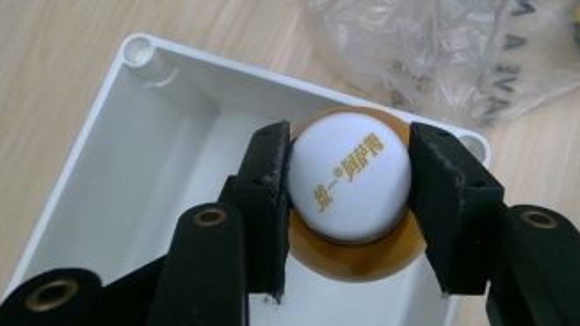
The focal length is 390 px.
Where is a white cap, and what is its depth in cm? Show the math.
Location: (349, 175)
Edge pixels: (349, 113), (349, 243)
Apparent size = 243 - 113 = 130 px
Actual size ~ 3.1 cm
Distance = focal length * actual size / apparent size = 390 * 3.1 / 130 = 9.3 cm
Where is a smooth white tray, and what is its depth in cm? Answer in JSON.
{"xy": [184, 104], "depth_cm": 25.3}
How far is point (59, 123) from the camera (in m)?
0.282
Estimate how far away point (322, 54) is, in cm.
27.7
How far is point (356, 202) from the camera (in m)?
0.089
